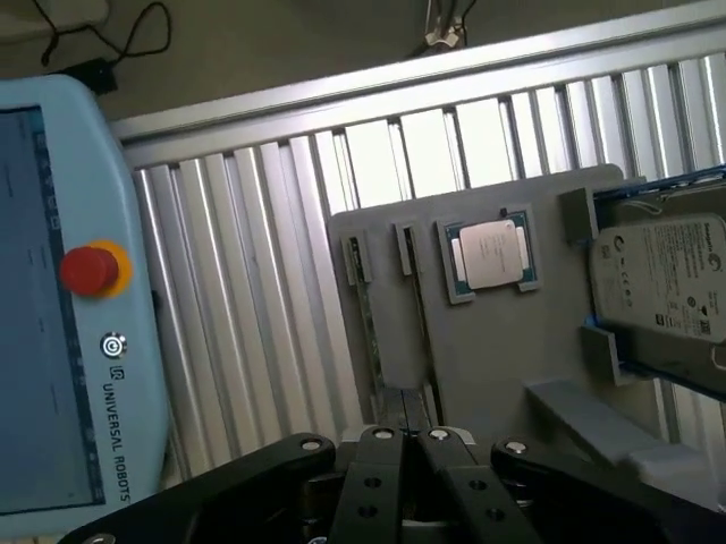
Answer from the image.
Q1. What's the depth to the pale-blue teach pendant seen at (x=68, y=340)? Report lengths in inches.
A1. Roughly 11.3 in.

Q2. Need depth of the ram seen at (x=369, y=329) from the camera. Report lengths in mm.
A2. 311 mm or so.

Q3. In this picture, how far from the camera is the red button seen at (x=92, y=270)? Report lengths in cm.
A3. I'd estimate 26.0 cm.

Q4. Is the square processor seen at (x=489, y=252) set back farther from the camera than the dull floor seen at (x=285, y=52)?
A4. no

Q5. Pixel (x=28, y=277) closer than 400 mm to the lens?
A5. yes

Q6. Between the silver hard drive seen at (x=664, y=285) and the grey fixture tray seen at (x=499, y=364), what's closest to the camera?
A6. It looks like the silver hard drive is nearer.

